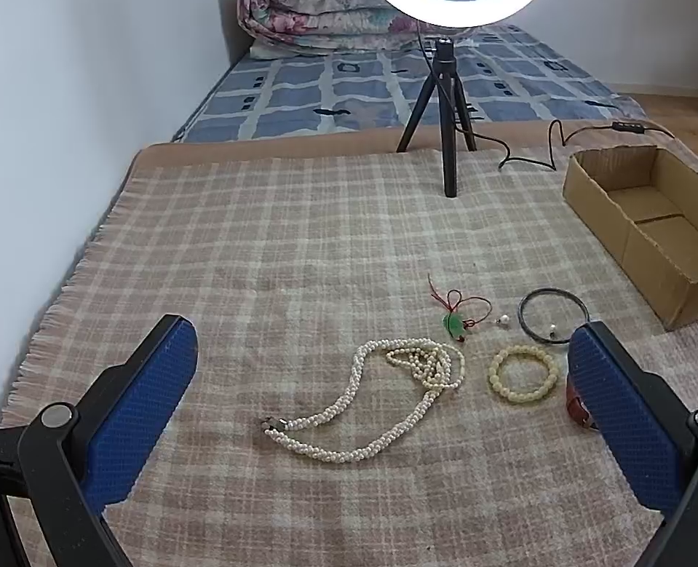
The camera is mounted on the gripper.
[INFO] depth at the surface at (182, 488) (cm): 29.9
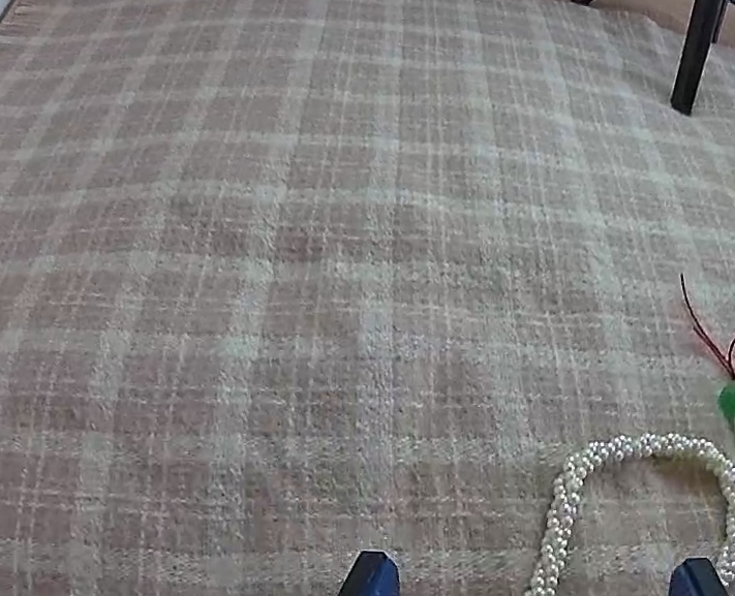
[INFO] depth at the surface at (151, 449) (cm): 20.4
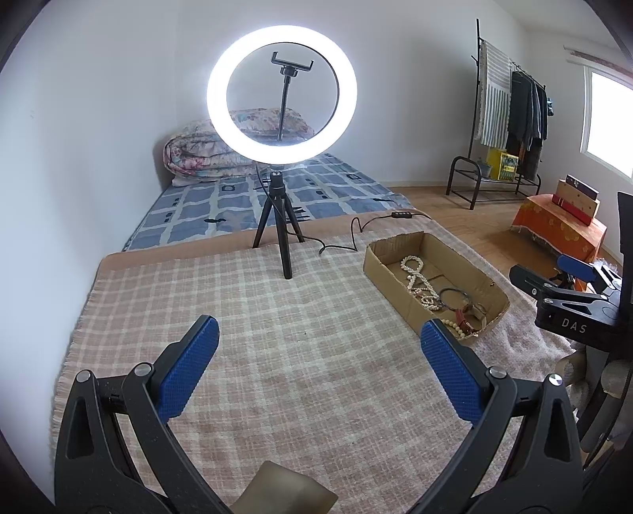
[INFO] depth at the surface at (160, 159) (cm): 97.1
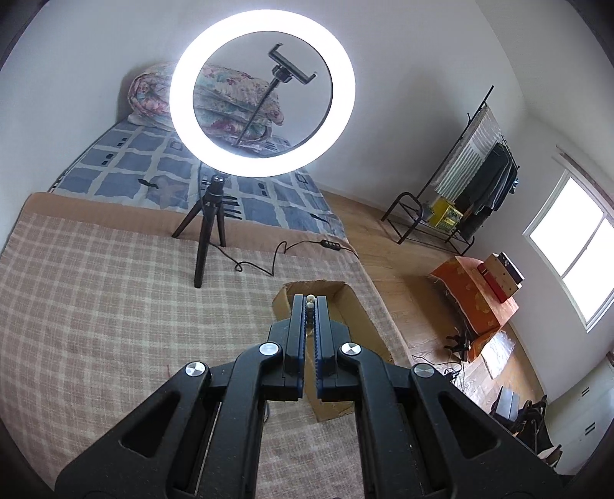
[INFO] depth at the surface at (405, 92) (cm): 149.6
